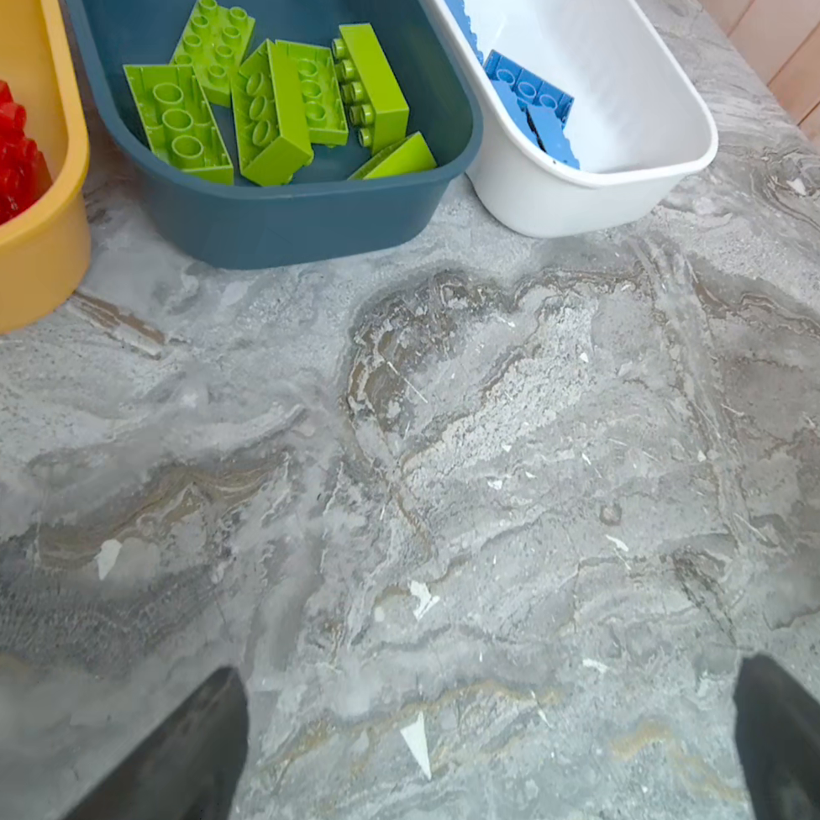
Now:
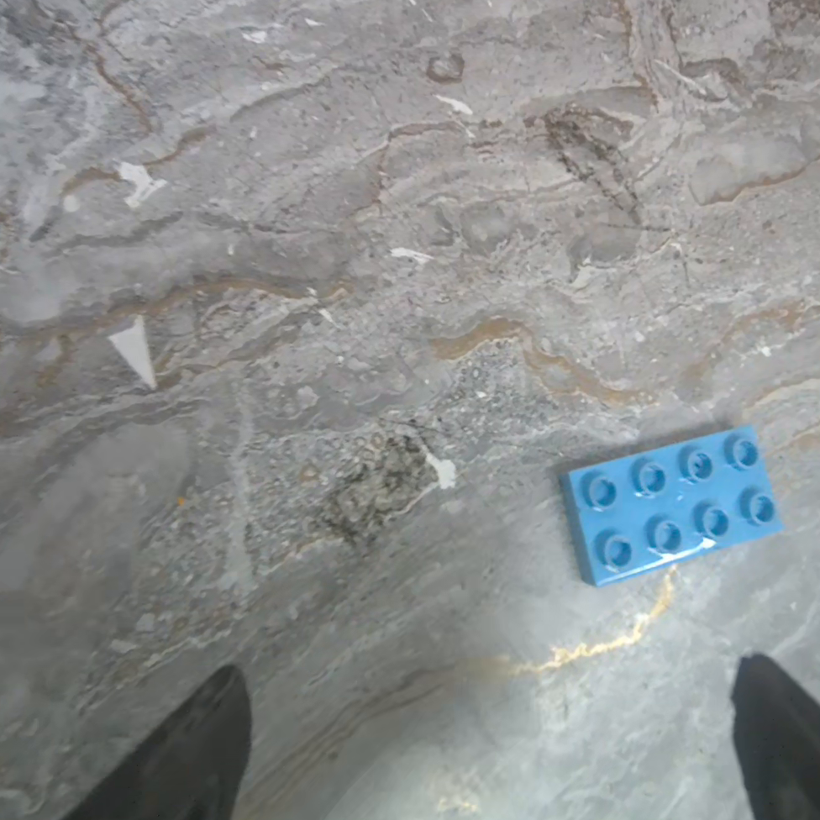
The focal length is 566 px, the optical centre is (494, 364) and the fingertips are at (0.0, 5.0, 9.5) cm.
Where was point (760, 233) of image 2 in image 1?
[809, 654]
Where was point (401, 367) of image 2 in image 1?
[592, 763]
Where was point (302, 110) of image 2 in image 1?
[524, 543]
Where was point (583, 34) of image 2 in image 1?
[690, 491]
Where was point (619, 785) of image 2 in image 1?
out of view
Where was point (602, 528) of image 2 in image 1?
out of view
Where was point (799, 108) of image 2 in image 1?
out of view
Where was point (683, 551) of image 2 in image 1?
out of view
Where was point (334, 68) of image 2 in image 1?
[544, 511]
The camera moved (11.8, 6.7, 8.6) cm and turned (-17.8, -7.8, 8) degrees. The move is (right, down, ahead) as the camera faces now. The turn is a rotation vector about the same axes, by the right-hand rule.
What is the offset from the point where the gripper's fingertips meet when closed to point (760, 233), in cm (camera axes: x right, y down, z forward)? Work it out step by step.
In image 1: (809, 654)
Lens distortion: small, but non-square pixels can throw off triangulation
Depth ≈ 20.7 cm
Right of the camera ≈ 9.8 cm
Down from the camera ≈ -4.5 cm
From the fingertips = (right, down, depth) - fingertips = (9.8, -4.5, 20.7) - (0.0, 5.0, 9.5) = (9.8, -9.5, 11.2) cm
Is that point where the fingertips would close? no
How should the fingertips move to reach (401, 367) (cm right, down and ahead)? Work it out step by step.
In image 1: (592, 763)
Lens distortion: small
With the camera's turn undone = (592, 763) rotated by (17.8, 7.8, -8) degrees = (692, 531)
Disparity in x = 692 - 401 = 291 px
Pixels from centre = 692 - 494 = 198 px
Depth = (focal length × move right - pixels from centre × move ahead) / disparity = (566 × 11.8 - 198 × 8.6) / 291 = (6678.8 - 1702.8) / 291 = 4976 / 291 = 17.1 cm
Right of the camera = (x - centre x) × depth / focal length = (401 - 494) × 17.1 / 566 = -2.8 cm
Down from the camera = (y - centre y) × depth / focal length = (367 - 364) × 17.1 / 566 = 0.1 cm
From the fingertips = (right, down, depth) - fingertips = (-2.8, 0.1, 17.1) - (0.0, 5.0, 9.5) = (-2.8, -4.9, 7.6) cm
Is that point where the fingertips would close? no
